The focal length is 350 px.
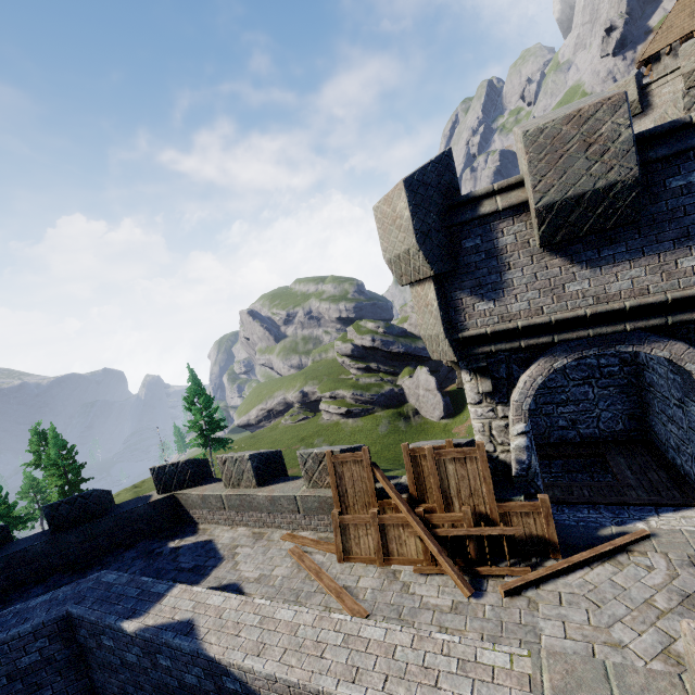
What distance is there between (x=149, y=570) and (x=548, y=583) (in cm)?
943

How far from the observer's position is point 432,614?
235 inches

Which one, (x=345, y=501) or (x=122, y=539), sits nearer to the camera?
(x=345, y=501)

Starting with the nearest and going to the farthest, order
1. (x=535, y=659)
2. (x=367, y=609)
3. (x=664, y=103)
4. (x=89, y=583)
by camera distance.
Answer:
(x=535, y=659)
(x=367, y=609)
(x=89, y=583)
(x=664, y=103)

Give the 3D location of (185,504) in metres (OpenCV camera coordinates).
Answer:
(-5.18, 5.01, 11.09)

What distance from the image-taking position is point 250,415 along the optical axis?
73.5m

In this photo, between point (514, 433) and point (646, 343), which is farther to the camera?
point (514, 433)

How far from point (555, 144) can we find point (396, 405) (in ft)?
188

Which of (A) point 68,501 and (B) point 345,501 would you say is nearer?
(B) point 345,501

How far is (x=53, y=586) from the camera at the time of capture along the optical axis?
31.2ft

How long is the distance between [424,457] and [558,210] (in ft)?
17.3

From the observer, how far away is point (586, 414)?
33.2 feet

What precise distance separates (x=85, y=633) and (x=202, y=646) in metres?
3.36

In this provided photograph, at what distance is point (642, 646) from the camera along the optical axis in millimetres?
4703

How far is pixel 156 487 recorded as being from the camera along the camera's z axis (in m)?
11.3

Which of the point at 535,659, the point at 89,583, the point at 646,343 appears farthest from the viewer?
the point at 89,583

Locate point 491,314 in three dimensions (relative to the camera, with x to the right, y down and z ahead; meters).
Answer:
(2.71, -0.62, 6.55)

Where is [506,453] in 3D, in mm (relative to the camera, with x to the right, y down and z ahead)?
(3382, 2251, 7387)

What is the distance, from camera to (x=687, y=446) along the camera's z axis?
7316 millimetres

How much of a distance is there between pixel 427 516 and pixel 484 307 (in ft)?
14.3

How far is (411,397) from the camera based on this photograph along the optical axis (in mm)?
60375

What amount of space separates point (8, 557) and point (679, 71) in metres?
32.8

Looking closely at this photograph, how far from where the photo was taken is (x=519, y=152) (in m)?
5.92
